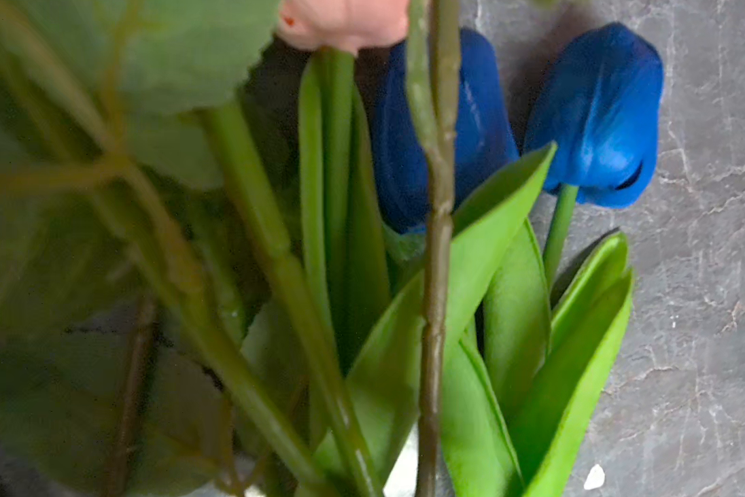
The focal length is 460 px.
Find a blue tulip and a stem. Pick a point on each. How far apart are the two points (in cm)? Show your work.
Blue tulip: at (597, 102), depth ≈ 10.9 cm
Stem: at (561, 221), depth ≈ 12.5 cm
Difference in the image plane ≈ 2.5 cm
Depth difference = 12.5 - 10.9 = 1.6 cm
Distance = sqrt(difference in the image plane^2 + depth difference^2) = sqrt(2.5^2 + 1.6^2) = 3.0 cm
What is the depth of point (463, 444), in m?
0.11
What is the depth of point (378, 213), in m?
0.10
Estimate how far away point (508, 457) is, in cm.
11.4
